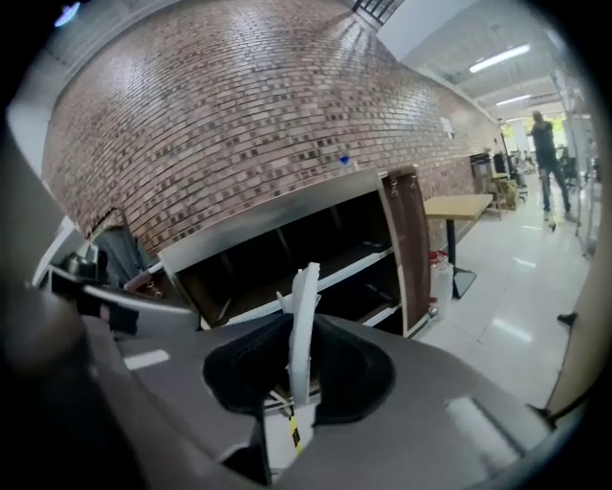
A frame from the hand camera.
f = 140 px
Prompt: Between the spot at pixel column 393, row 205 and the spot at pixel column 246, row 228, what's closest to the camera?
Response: It looks like the spot at pixel column 246, row 228 is nearer.

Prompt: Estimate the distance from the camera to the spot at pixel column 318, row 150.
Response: Estimated at 875 mm.

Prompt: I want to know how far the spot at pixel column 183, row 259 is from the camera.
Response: Its depth is about 335 mm.

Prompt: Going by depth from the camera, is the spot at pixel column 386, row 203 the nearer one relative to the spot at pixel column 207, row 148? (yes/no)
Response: yes

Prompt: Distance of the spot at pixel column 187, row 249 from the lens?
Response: About 334 mm from the camera.

